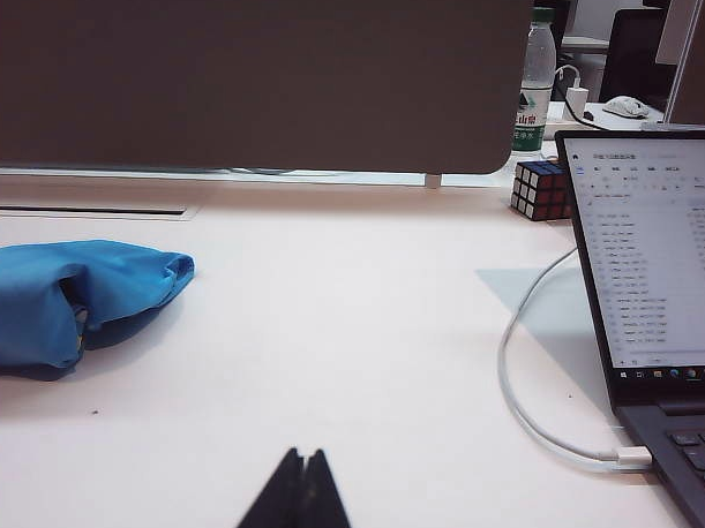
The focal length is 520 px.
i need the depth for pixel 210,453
Estimated at 310 mm.
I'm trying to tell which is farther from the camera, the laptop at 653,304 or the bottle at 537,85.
Farther: the bottle
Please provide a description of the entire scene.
A white desk in what appears to be an office holds a crumpled blue cloth on the left and an open laptop with a white cable plugged into it on the right. A puzzle cube and a clear plastic bottle with a green cap stand towards the back, and a large dark panel extends across the top of the view. Further desks and a white computer mouse are visible in the background.
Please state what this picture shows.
The picture shows a white desk with a bunched blue cloth, a puzzle cube, a plastic bottle and an open laptop, with the tips of a dark gripper at the lower edge.
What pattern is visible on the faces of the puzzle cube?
The faces of the cube are divided into a grid of small coloured squares separated by dark lines.
